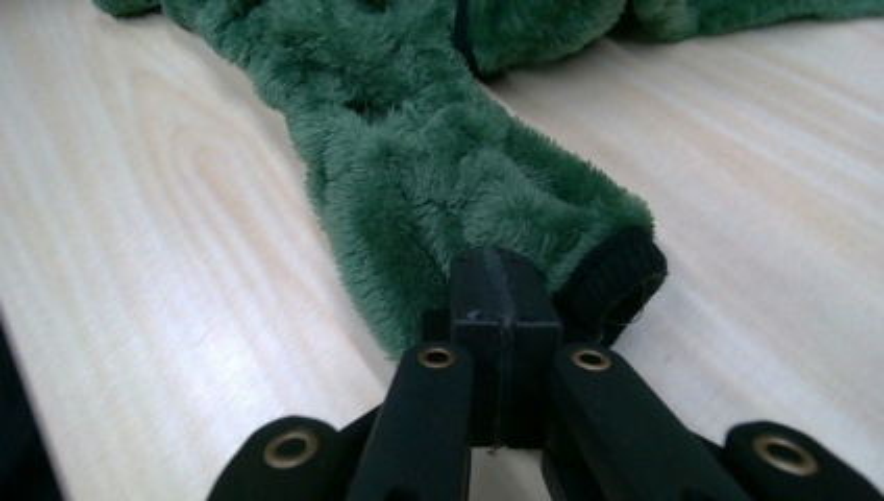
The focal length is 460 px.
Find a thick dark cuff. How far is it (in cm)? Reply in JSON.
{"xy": [618, 276], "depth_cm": 8.3}
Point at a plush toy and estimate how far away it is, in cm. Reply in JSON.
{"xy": [436, 180], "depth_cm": 10.0}
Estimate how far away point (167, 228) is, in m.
0.14
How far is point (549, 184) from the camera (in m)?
0.10
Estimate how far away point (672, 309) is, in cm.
11.0
